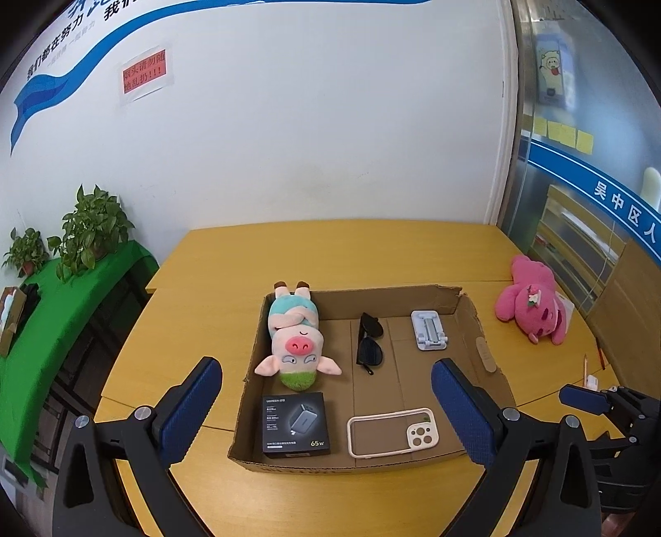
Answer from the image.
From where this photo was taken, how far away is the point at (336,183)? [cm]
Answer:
88.2
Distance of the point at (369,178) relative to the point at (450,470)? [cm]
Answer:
90.1
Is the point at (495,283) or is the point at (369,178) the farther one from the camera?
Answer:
point at (369,178)
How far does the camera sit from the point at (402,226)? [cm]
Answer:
91.8
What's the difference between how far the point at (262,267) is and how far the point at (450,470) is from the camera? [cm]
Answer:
43.4
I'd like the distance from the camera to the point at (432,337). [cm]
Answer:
48.8
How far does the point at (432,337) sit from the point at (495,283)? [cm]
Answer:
35.1
